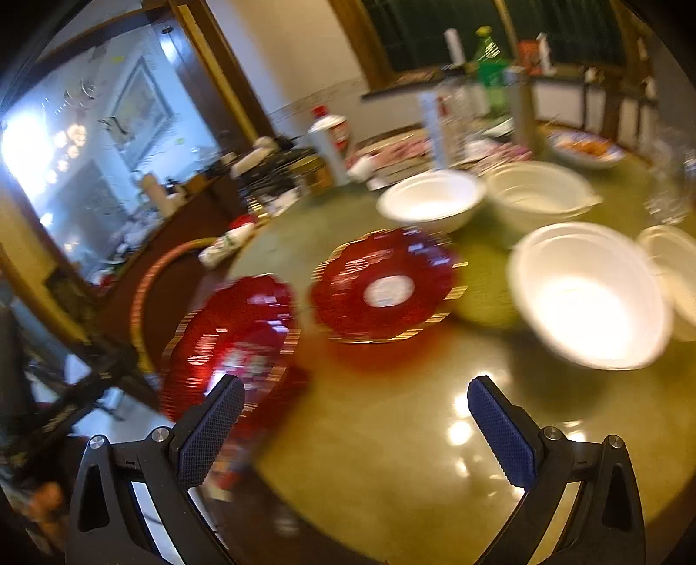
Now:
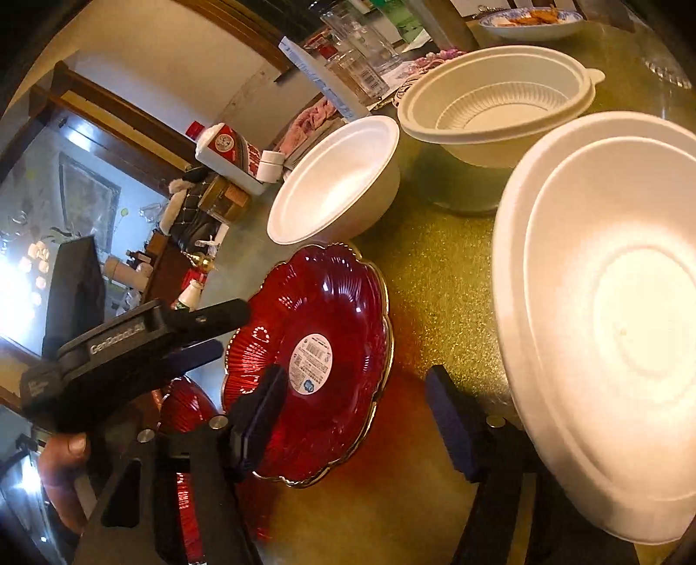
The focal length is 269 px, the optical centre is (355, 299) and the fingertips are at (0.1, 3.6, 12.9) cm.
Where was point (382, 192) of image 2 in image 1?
[462, 219]
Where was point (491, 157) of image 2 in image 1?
[520, 223]
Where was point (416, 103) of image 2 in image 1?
[494, 178]
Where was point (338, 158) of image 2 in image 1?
[433, 188]
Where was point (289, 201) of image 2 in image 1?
[393, 197]
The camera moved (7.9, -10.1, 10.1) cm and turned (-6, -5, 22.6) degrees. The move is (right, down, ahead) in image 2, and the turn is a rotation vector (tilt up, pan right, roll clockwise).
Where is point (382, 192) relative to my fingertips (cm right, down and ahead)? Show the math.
Match in image 1: (462, 219)
Lens distortion: too large to triangulate
Depth by eye: about 16.5 cm
Right of the camera: about 1.8 cm
Down from the camera: about -7.0 cm
Offset = (right, down, depth) - fingertips = (1.8, -7.0, 16.5) - (0.1, 3.6, 12.9) = (1.7, -10.6, 3.6) cm
Between the fingers? no
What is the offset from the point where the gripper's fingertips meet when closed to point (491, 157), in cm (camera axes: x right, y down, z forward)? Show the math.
Match in image 1: (520, 223)
Lens distortion: too large to triangulate
Depth by eye: about 12.8 cm
Right of the camera: about 8.1 cm
Down from the camera: about -8.4 cm
Offset = (right, down, depth) - fingertips = (8.1, -8.4, 12.8) - (0.1, 3.6, 12.9) = (8.0, -12.0, -0.1) cm
Between the fingers? no
